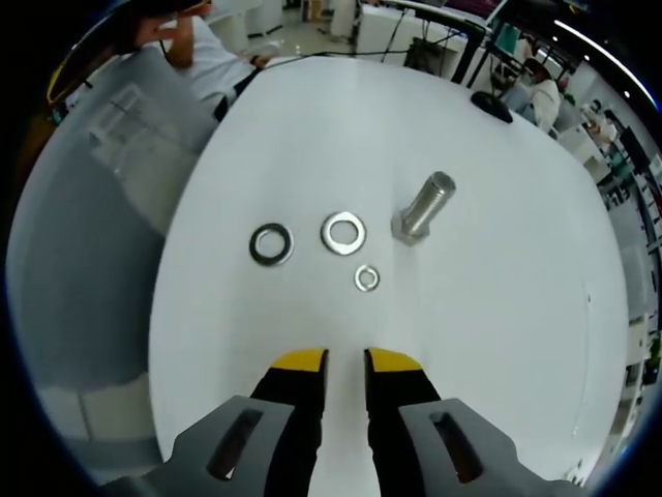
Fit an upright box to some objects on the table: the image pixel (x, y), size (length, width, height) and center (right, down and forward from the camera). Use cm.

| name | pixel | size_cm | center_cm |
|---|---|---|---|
| silver metal bolt | [410, 226] | [2.6, 2.3, 6.6] | [6.1, -2.4, 14.5] |

